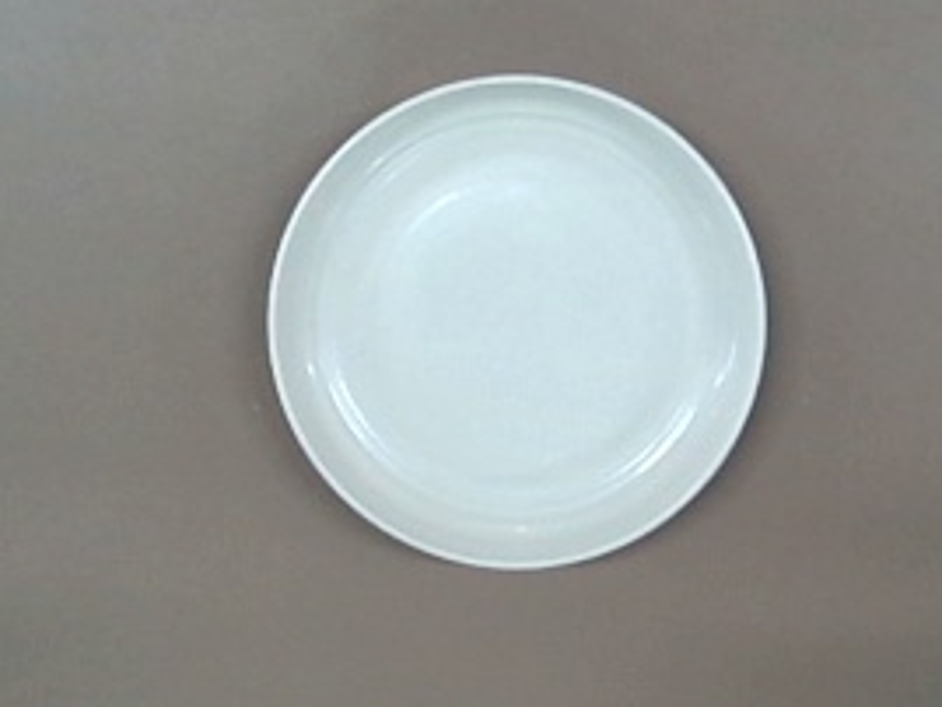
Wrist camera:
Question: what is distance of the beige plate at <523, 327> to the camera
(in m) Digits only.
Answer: 0.560

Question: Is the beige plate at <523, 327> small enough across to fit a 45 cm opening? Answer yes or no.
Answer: yes

